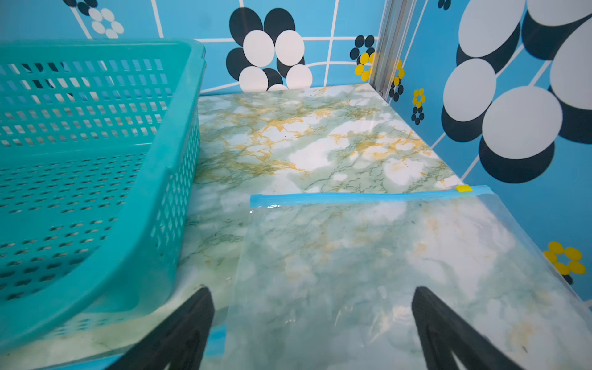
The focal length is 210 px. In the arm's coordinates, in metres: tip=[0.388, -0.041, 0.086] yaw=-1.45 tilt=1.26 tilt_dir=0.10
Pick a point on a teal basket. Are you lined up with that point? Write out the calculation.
Teal basket: pixel (99, 129)
Spot straight below the gripper: (303, 336)
Offset right in the picture ≈ -0.249 m
Offset up in the picture ≈ 0.182 m
Picture right, in the arm's axes = (cos(yaw), sin(yaw)) = (cos(-1.45), sin(-1.45)) = (0.121, -0.993)
Picture up, in the arm's axes = (-sin(yaw), cos(yaw)) = (0.993, 0.121)
Move = offset right · picture right + offset up · picture up = -0.249 · (0.121, -0.993) + 0.182 · (0.993, 0.121) = (0.151, 0.269) m
Goal = tip + move = (0.388, -0.041) + (0.151, 0.269) = (0.539, 0.228) m
Distance to move = √(0.151² + 0.269²) = 0.308 m
Lined up (within 0.02 m)? 0.308 ≥ 0.02, so no
